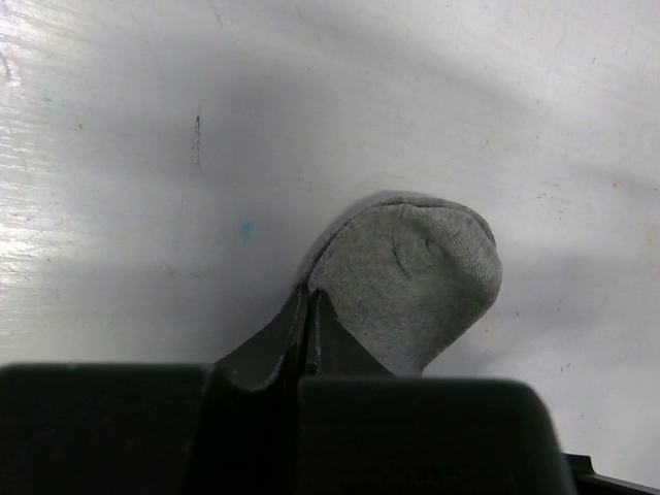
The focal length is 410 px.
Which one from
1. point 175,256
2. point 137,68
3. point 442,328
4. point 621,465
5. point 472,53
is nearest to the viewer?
point 137,68

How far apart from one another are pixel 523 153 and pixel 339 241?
0.319ft

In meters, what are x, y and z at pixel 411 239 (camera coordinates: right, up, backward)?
(0.033, 0.004, -0.160)

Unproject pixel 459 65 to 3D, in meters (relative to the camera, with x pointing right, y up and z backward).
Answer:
(0.049, 0.069, -0.150)

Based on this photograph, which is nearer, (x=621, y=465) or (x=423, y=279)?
(x=423, y=279)

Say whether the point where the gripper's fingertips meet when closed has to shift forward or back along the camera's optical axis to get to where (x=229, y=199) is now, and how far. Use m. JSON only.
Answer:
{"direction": "back", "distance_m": 0.020}

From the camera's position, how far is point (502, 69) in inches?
6.28

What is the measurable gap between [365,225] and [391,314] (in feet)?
0.139

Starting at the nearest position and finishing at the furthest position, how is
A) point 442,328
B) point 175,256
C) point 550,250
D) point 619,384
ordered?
point 175,256, point 442,328, point 550,250, point 619,384

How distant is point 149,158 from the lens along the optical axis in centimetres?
11.5

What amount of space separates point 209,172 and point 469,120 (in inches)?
4.09

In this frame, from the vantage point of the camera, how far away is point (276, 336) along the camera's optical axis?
0.096 m

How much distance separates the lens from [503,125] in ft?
0.555

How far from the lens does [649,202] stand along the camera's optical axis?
0.240 metres

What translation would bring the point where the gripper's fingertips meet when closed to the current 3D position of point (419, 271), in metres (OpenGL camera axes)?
(0.043, 0.009, -0.017)

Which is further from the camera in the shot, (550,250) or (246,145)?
(550,250)

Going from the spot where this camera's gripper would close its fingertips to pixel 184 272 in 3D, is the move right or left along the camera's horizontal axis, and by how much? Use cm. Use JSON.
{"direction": "left", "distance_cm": 4.1}

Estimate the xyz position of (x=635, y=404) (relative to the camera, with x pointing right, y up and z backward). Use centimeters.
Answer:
(25.6, -12.9, -33.3)

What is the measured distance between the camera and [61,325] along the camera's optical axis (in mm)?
119

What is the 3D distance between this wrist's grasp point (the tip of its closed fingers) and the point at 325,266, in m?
0.013

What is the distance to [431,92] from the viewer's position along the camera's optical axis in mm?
149

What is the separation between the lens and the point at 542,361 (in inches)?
9.66

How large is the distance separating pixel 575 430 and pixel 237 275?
0.980 feet

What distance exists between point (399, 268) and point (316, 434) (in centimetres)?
13.6

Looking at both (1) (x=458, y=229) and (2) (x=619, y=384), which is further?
(2) (x=619, y=384)

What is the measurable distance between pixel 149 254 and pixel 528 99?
16.2 centimetres

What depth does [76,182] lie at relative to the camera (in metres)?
0.109
